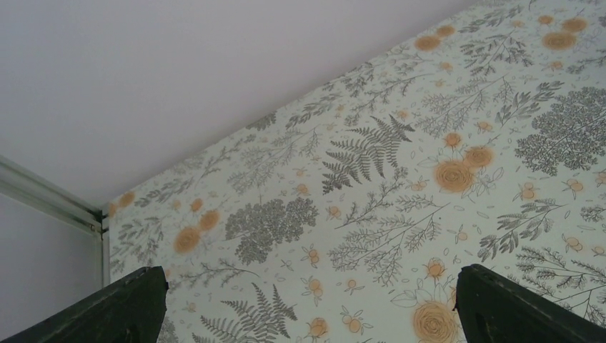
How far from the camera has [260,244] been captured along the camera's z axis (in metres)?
0.400

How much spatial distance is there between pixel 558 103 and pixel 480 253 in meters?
0.233

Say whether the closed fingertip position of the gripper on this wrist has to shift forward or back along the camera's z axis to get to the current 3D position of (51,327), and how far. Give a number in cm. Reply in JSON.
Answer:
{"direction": "back", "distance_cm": 3.6}

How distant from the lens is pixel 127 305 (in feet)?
0.252

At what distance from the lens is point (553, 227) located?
0.317 m

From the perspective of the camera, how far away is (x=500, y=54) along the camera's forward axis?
463mm

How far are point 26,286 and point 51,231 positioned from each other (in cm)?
9.6

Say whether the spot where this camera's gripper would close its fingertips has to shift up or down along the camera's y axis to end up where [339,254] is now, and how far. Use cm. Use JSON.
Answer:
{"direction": "down", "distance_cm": 6.4}

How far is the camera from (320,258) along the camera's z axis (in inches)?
14.47

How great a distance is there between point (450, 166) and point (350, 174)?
126 millimetres

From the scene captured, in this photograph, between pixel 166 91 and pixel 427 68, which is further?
pixel 427 68

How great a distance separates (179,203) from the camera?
476 mm

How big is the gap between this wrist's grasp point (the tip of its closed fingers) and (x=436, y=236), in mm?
292

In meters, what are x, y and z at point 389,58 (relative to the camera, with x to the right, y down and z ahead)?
(0.146, -0.192, 0.525)

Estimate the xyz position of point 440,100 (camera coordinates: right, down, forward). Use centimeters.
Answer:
(19.8, -10.2, 44.8)

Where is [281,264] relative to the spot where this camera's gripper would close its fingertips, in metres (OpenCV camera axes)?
(-0.030, 0.080, 0.281)

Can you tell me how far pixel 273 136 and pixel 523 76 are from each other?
37.3cm

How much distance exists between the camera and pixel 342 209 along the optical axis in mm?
395

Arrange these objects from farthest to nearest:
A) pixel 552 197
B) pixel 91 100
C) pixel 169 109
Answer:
pixel 169 109 → pixel 91 100 → pixel 552 197

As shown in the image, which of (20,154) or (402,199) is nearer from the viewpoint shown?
(402,199)

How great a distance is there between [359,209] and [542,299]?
323mm

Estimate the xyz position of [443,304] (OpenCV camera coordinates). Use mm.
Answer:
(139, 133, 306)

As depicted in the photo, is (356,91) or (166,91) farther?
(356,91)

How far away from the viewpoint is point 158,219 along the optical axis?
47.0 centimetres

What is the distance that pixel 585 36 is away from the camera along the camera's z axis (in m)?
0.439

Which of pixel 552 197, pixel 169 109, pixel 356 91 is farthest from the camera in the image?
pixel 356 91

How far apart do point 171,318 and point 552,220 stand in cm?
44.5
